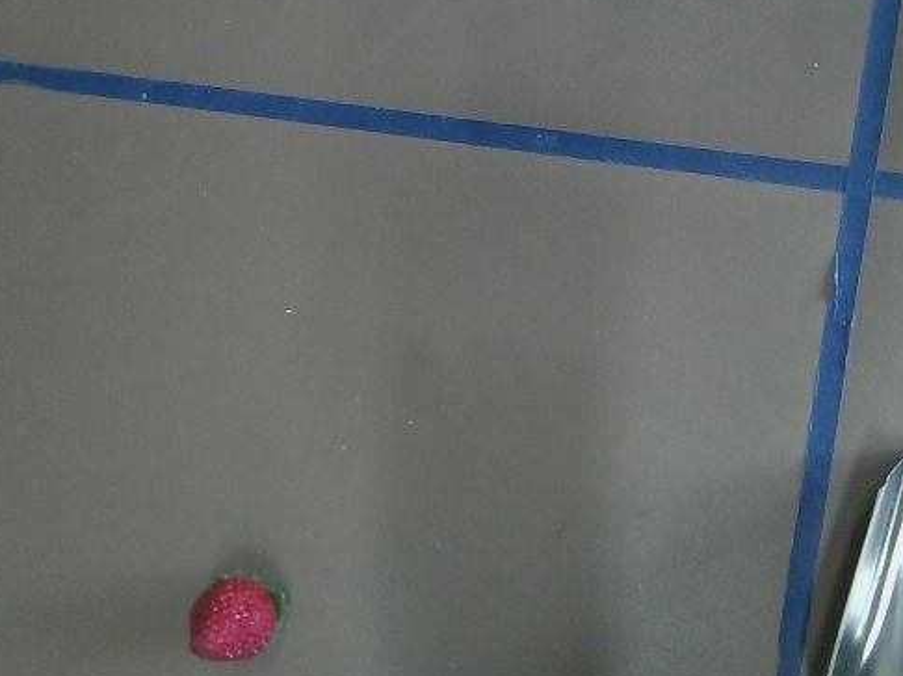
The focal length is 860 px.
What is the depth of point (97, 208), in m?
0.354
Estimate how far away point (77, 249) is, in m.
0.355
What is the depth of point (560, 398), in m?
0.336
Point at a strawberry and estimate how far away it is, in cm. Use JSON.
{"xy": [236, 617], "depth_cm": 32.6}
